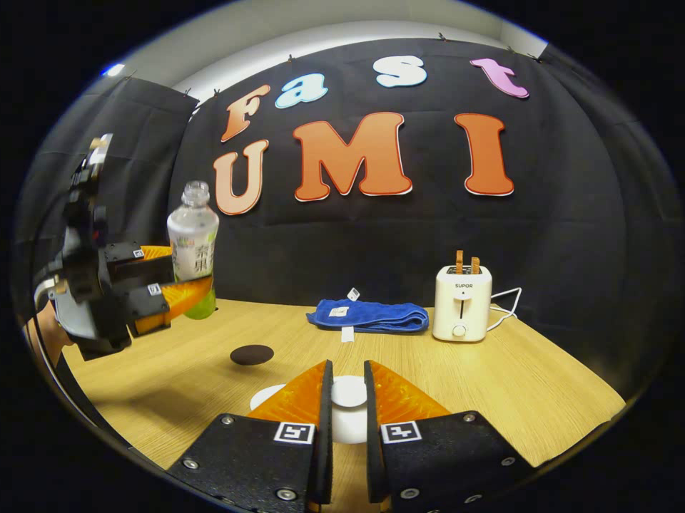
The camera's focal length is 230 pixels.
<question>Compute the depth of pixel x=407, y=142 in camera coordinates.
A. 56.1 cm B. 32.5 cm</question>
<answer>A. 56.1 cm</answer>
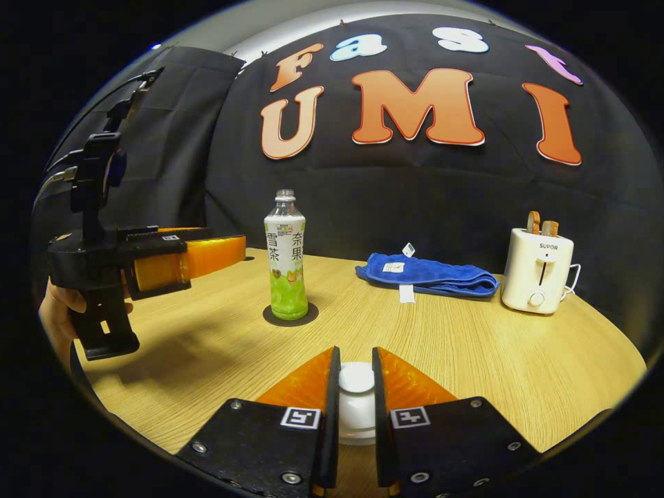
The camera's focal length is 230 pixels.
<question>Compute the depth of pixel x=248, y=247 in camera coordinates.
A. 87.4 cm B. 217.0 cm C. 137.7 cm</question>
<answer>A. 87.4 cm</answer>
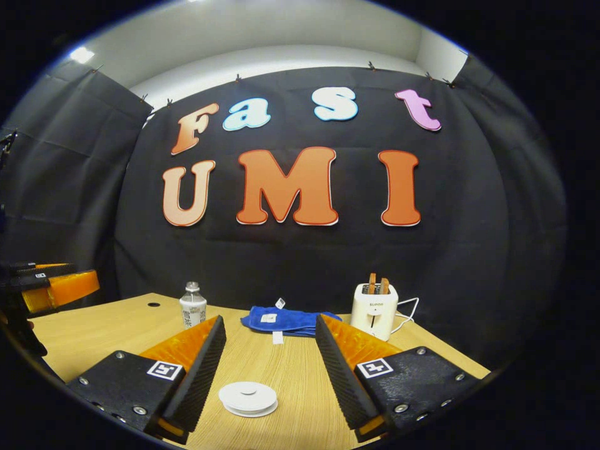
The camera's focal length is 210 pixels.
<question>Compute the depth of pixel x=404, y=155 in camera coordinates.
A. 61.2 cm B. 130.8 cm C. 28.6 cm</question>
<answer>A. 61.2 cm</answer>
